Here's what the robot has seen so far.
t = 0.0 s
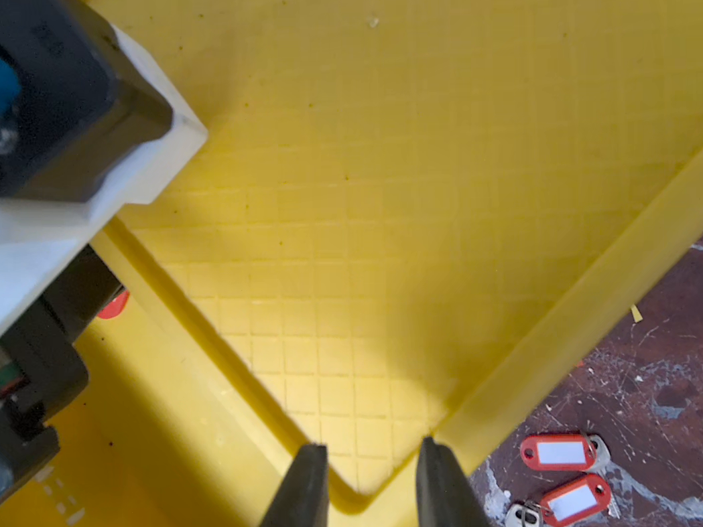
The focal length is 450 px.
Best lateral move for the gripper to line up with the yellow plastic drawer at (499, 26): right.
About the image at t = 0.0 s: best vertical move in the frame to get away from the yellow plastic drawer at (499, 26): down
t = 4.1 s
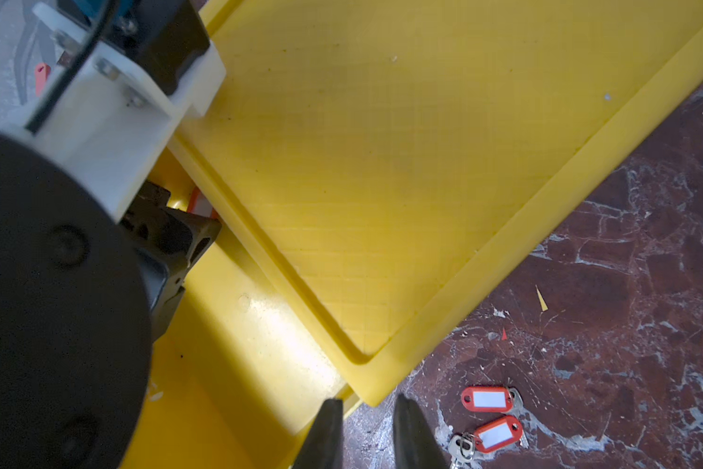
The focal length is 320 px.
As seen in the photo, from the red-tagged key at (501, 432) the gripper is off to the left.
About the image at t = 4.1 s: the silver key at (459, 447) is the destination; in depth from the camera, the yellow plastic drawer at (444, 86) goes farther
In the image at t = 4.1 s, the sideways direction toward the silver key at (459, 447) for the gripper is right.
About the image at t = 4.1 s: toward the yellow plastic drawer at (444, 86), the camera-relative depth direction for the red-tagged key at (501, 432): closer
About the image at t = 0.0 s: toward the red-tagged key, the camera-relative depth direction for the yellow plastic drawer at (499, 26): farther
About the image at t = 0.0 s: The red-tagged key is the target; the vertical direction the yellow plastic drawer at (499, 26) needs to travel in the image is down.
